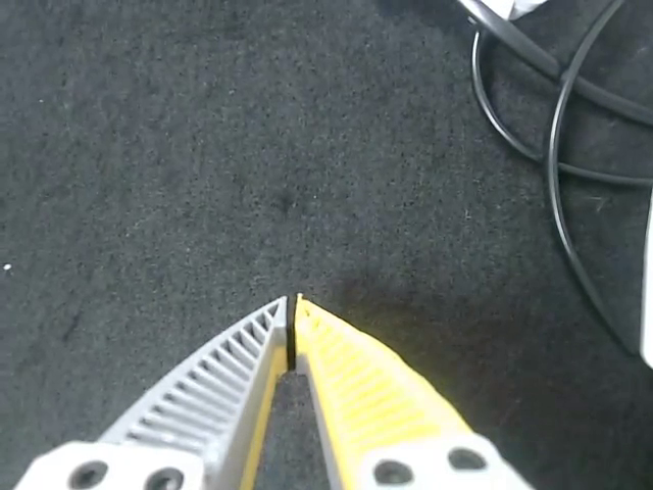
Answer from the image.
Q1. Find the difference in distance from the camera, the spot at x=93, y=298 versus the spot at x=620, y=248.
A1. 2.6 centimetres

Q2. Find the difference in distance from the camera, the spot at x=170, y=20 versus the spot at x=398, y=288.
A2. 2.9 centimetres

Q3. How far from the camera would you say the spot at x=574, y=111 is?
A3. 13.8 centimetres

Q4. Range to the spot at x=290, y=428?
A4. 13.8 centimetres

Q5. In this picture, how far from the camera is the spot at x=82, y=344?
A5. 15.4 centimetres

Q6. The spot at x=290, y=428 from the spot at x=170, y=20, distance?
A6. 14.4 centimetres

Q7. What is the distance between the spot at x=574, y=111 and the spot at x=82, y=344, measured point to point?
A7. 17.0 centimetres

